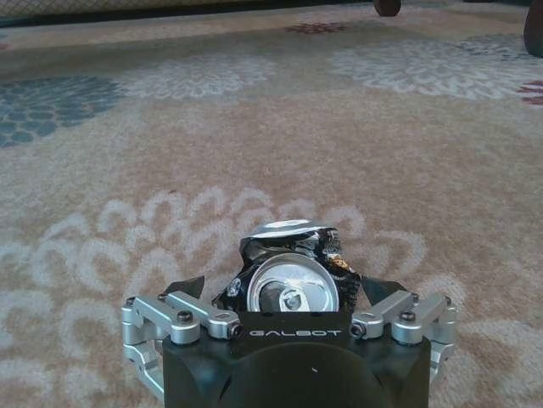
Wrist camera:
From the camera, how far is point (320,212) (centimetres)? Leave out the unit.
29.6
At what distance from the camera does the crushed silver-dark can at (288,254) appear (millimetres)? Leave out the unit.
199
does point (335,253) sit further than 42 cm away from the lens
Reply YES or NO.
NO
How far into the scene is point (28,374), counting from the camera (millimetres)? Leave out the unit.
188
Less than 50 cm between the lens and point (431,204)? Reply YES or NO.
YES
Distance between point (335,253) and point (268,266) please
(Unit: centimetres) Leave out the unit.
4.3
